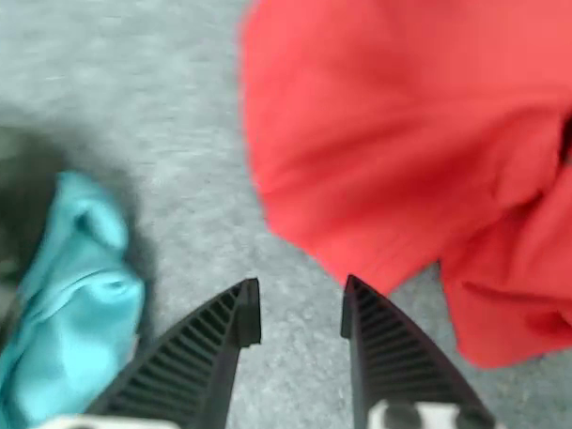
### Which one is less deep in the scene, pixel (x=144, y=54) or pixel (x=556, y=345)?
a. pixel (x=556, y=345)
b. pixel (x=144, y=54)
a.

### I need to know which is nearer the camera, pixel (x=166, y=61) or pixel (x=465, y=279).
a. pixel (x=166, y=61)
b. pixel (x=465, y=279)
b.

### Let me know the depth of pixel (x=307, y=308).
a. 0.994 m
b. 0.212 m
c. 2.151 m
d. 0.460 m
b.

